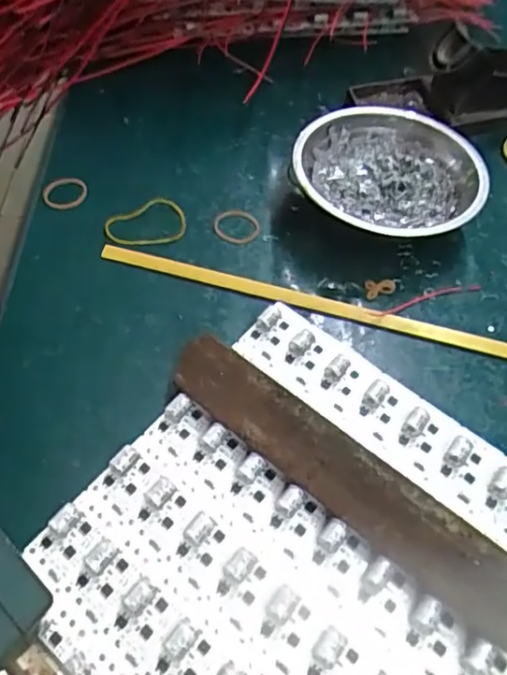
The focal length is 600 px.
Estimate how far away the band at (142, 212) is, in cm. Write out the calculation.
Endpoints: (109, 241), (182, 210)
Physical size: about 5.4 cm
Size in pixels = sqrt((182 - 109)^2 + (241 - 210)^2) = 79 px
Depth = focal length * physical size / size in pixels = 600 * 5.4 / 79 = 41.0 cm
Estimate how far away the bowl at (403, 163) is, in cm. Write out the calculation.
Endpoints: (291, 151), (490, 191)
Physical size: about 14.1 cm
Size in pixels = sqrt((490 - 291)^2 + (191 - 151)^2) = 203 px
Depth = focal length * physical size / size in pixels = 600 * 14.1 / 203 = 41.7 cm
